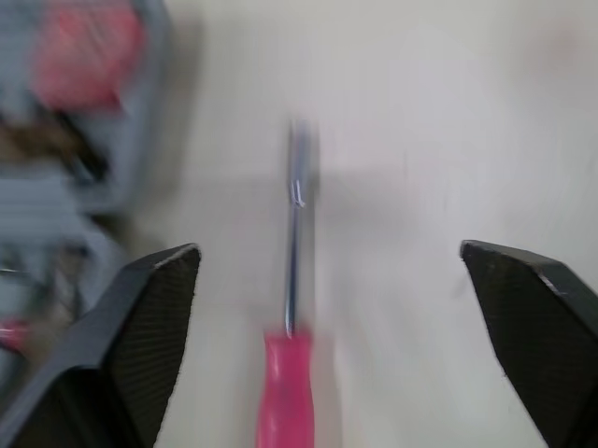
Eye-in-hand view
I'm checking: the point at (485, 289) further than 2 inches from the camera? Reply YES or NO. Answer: YES
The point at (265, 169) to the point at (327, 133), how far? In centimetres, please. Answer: 3.2 centimetres
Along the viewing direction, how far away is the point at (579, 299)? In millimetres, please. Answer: 64 millimetres
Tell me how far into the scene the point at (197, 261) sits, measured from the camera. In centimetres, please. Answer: 9.9 centimetres
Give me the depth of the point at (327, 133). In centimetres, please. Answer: 16.1 centimetres
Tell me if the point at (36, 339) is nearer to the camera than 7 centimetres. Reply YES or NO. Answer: NO
